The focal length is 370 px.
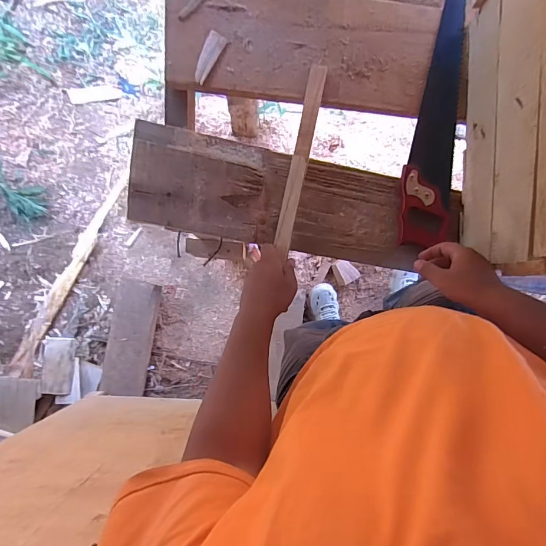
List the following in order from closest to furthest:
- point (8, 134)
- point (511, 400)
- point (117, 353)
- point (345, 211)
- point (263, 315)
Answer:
point (511, 400), point (263, 315), point (345, 211), point (117, 353), point (8, 134)

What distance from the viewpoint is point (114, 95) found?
5.664 feet

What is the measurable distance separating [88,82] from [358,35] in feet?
4.674

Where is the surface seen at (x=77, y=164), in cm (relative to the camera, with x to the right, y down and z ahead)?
(-70.7, -38.5, 154.8)

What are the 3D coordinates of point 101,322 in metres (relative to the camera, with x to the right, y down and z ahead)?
(-0.563, 0.180, 1.326)

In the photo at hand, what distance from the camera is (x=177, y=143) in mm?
637

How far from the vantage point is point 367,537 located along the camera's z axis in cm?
16.8

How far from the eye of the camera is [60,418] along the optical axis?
3.175ft

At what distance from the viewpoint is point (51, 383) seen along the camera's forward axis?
125.2 centimetres

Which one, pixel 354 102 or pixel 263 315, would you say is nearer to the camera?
pixel 263 315

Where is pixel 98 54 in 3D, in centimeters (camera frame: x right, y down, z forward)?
(-69.9, -88.2, 176.8)

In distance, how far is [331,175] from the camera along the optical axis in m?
0.642

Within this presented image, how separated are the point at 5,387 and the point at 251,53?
1.219 meters

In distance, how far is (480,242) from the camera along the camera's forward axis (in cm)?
56.0

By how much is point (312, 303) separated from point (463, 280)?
832mm

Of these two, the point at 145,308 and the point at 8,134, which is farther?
the point at 8,134

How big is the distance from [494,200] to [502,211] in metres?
0.026

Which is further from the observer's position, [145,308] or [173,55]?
[145,308]

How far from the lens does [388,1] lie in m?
0.657

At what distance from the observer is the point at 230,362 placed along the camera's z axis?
18.44 inches

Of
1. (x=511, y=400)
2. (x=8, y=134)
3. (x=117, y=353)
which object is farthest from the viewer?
(x=8, y=134)

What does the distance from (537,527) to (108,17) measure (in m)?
2.199

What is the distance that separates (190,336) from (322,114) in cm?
111.3
